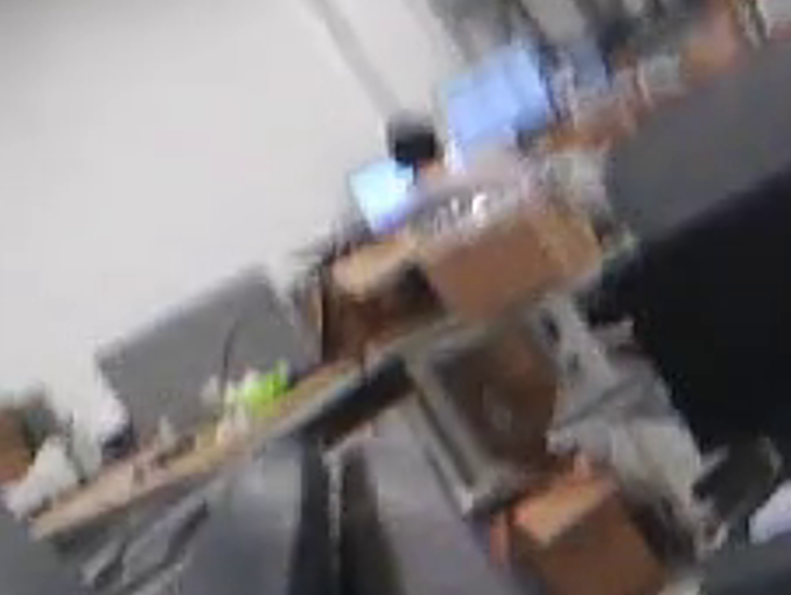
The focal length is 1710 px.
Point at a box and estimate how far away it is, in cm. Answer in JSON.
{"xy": [537, 246], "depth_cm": 340.0}
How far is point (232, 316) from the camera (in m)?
3.984
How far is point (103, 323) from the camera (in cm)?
499.1
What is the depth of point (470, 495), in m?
3.851
